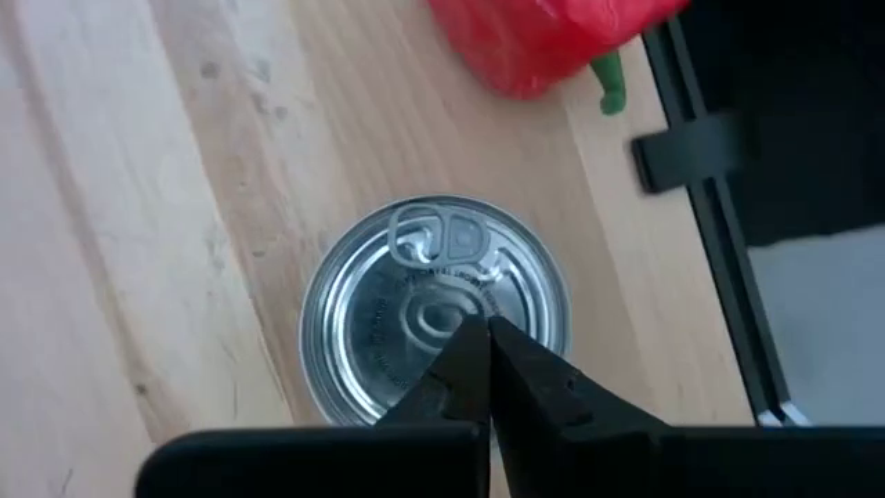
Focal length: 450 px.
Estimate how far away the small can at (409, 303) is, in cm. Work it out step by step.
True size ≈ 8.4 cm
Opposite edges: (300, 343), (548, 254)
Size in pixels = √((548 − 300)² + (343 − 254)²) = 263 px
Depth = focal length × true size / size in pixels = 450 × 8.4 / 263 = 14.4 cm
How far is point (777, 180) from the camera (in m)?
0.208
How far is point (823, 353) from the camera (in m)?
0.209
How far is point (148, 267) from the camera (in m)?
0.159
